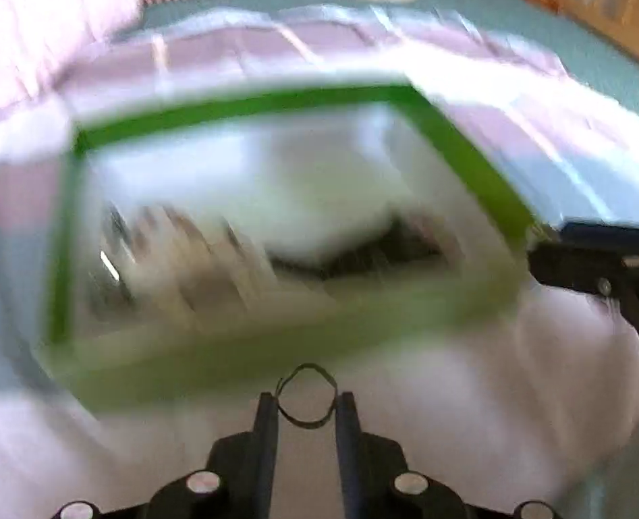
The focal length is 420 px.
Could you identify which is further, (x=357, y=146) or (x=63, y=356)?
(x=357, y=146)

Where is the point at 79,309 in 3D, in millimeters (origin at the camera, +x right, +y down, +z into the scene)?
(-133, 25, 202)

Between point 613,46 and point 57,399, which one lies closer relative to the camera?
point 57,399

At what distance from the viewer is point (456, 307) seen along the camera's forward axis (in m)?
0.227

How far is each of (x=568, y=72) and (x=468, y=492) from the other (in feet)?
2.576

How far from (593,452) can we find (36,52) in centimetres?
72.0

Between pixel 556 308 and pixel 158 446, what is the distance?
27.9 centimetres

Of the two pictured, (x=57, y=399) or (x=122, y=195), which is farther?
(x=122, y=195)

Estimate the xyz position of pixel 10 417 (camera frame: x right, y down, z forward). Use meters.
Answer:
(-0.183, 0.089, 0.183)

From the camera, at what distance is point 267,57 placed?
508mm

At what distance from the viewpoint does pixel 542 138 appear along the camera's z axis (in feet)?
1.420

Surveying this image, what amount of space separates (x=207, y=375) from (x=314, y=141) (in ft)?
0.754

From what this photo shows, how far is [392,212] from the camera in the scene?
316 mm

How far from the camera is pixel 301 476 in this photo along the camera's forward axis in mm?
187

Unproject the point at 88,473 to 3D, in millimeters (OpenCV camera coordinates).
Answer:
(-122, 110, 172)

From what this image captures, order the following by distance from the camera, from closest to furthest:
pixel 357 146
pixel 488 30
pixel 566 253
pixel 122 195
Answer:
pixel 566 253, pixel 122 195, pixel 357 146, pixel 488 30

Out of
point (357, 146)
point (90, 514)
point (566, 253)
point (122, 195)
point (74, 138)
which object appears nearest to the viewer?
point (90, 514)

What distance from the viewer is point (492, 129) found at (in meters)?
0.424

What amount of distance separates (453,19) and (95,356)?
0.788 meters

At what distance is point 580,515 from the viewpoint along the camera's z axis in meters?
0.172

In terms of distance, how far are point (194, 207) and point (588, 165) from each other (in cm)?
43.1

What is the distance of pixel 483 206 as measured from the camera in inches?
10.85

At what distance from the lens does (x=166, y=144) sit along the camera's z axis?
0.303 metres
